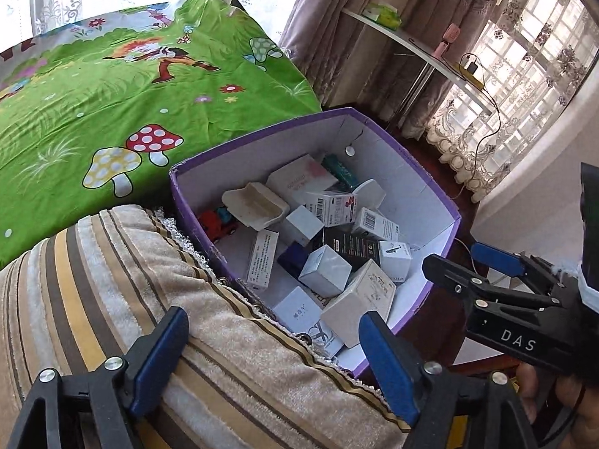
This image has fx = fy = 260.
1. Of the left or right border of the picture, which does the striped cushion at (108,287) sit away from?
right
2. Does hugging the left side of the frame give less or more clearance from the striped cushion at (108,287) than hugging the right side?
less
